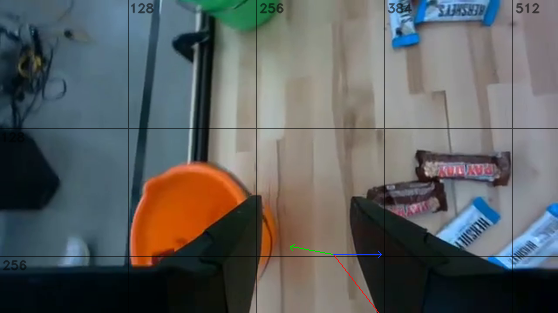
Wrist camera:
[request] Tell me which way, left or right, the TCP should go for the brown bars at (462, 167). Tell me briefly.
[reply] Right, I think.
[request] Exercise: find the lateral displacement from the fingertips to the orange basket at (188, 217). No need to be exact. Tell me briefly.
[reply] Just about 14 cm left.
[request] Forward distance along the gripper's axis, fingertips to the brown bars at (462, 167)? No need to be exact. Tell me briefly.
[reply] Around 20 cm to go.
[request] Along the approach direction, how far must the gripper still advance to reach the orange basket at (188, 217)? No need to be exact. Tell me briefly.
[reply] 25 cm or so.
